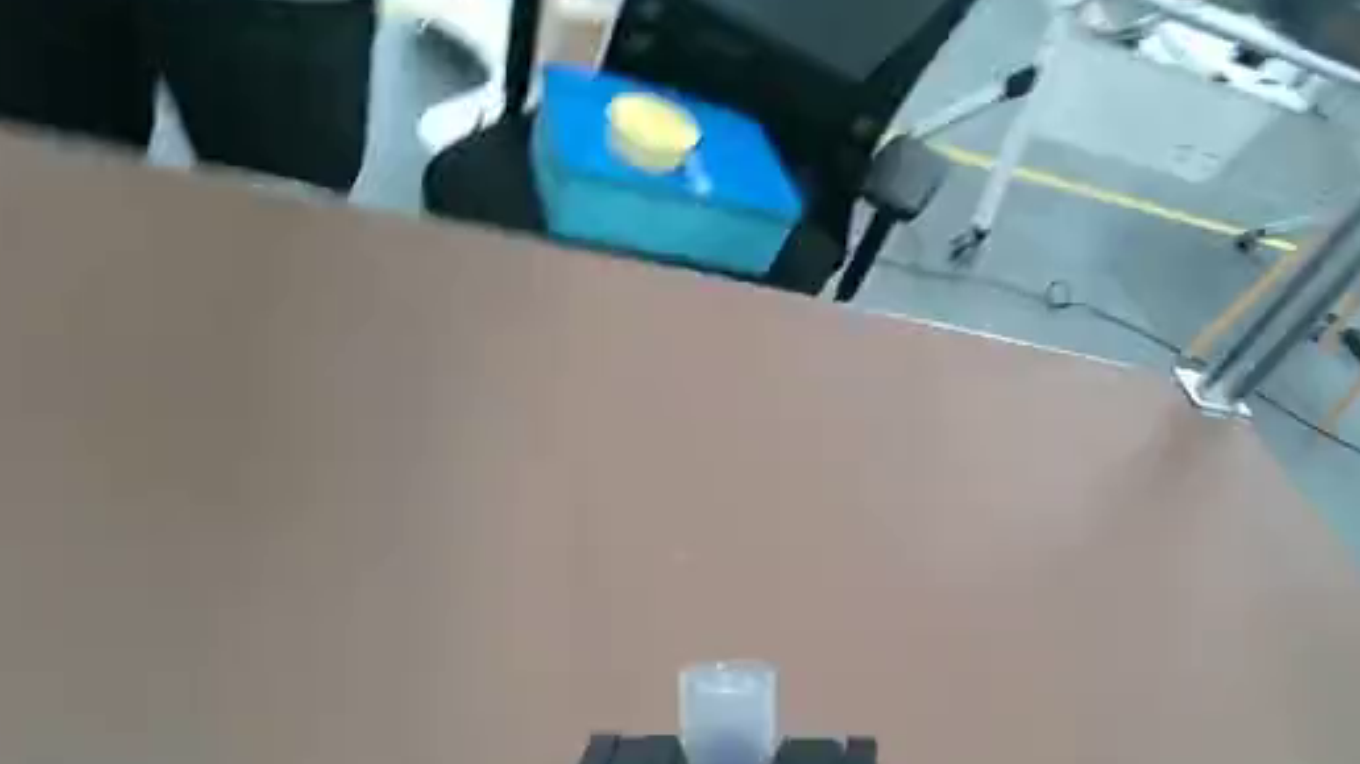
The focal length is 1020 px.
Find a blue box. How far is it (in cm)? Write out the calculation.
Position in the image: (718, 212)
Endpoints: (530, 143), (801, 203)
Size in pixels = sqrt((801 - 530)^2 + (203 - 143)^2) = 278 px
True size: about 35.3 cm
Depth = focal length * true size / size in pixels = 1020 * 35.3 / 278 = 129.5 cm
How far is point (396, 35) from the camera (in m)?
2.307
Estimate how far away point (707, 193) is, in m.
1.277
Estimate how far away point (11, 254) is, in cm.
55.9
